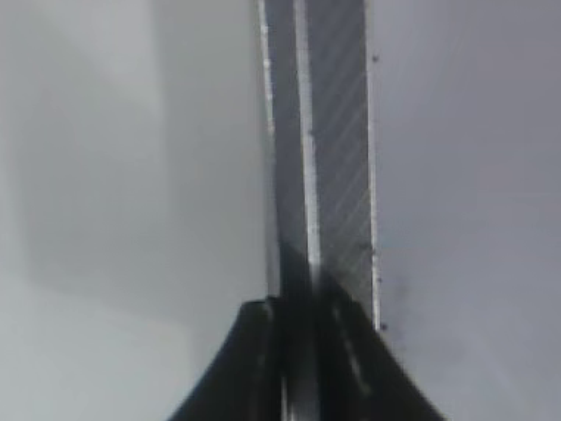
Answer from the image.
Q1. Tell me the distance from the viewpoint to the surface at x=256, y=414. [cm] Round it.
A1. 9 cm.

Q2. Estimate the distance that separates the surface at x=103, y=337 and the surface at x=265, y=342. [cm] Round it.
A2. 6 cm.

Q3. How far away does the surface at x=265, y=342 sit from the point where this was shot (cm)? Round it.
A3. 10 cm.

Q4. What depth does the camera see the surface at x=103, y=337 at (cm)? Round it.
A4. 15 cm.

